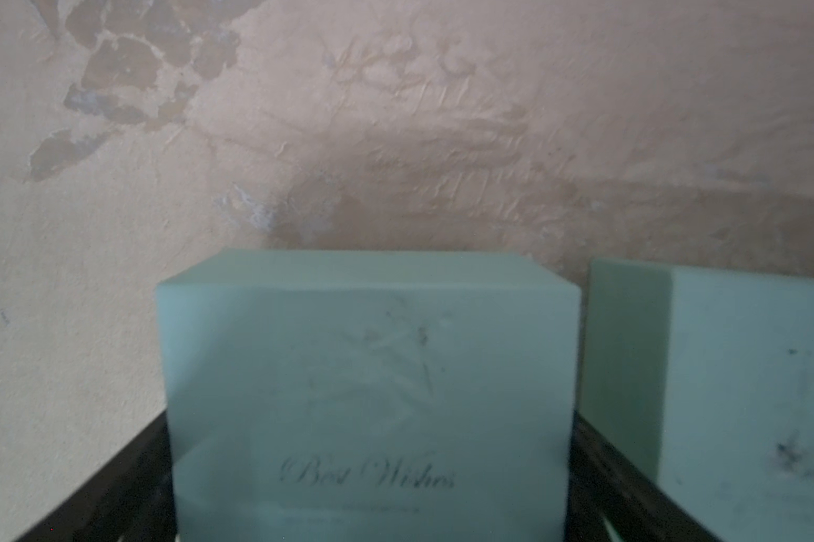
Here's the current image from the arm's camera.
TCP centering move for the mint-green box seen at 729,368 (cm): 9.3 to the right, 1.7 up
depth of the mint-green box seen at 729,368 (cm): 9.0
